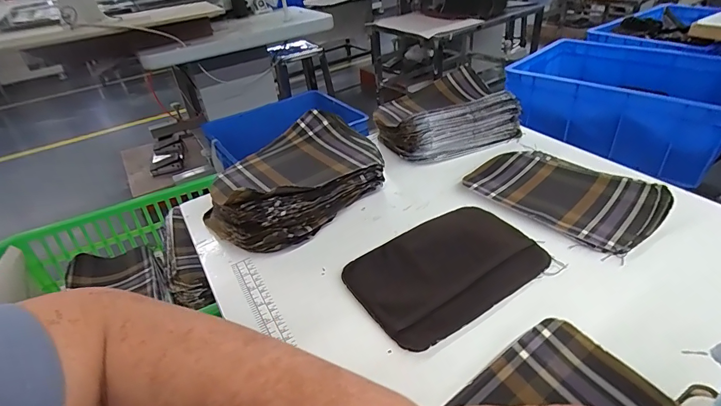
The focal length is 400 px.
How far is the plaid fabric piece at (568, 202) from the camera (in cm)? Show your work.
Edge pixels: (467, 174), (658, 227)
Real span ≈ 24.6 cm
Span in the image = √((658 − 467)² + (227 − 174)²) = 198 px
Distance from the camera = focal length × real span / span in the image = 400 × 24.6 / 198 = 49.7 cm
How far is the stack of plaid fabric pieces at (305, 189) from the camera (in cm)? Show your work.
Edge pixels: (218, 237), (363, 134)
Real span ≈ 22.9 cm
Span in the image = √((363 − 218)² + (237 − 134)²) = 178 px
Distance from the camera = focal length × real span / span in the image = 400 × 22.9 / 178 = 51.5 cm
